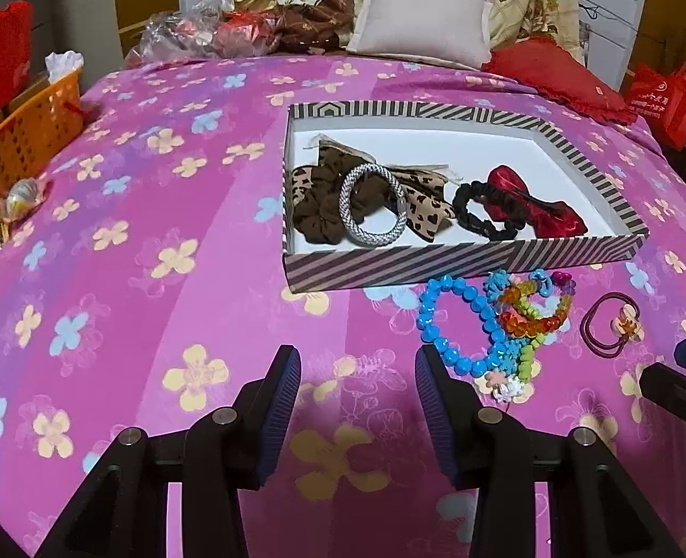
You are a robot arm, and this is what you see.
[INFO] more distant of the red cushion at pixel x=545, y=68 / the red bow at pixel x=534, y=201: the red cushion
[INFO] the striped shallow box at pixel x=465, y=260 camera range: 19.5 centimeters
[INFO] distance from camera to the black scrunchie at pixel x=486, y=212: 25.8 centimeters
